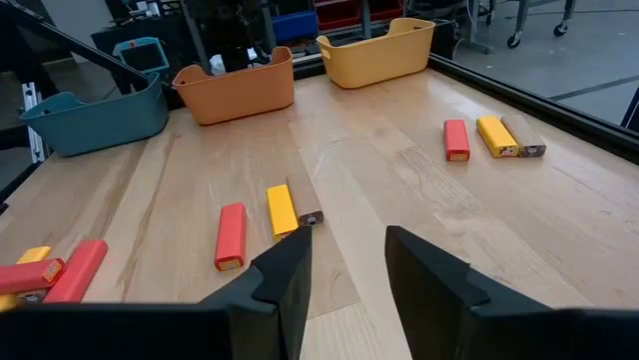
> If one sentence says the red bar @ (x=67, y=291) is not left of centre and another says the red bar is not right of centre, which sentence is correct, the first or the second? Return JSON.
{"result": "the second"}
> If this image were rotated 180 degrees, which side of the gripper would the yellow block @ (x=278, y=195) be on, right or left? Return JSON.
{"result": "right"}
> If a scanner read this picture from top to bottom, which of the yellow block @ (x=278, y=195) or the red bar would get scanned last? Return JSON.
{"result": "the red bar"}
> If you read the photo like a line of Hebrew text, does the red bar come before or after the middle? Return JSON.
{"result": "after"}
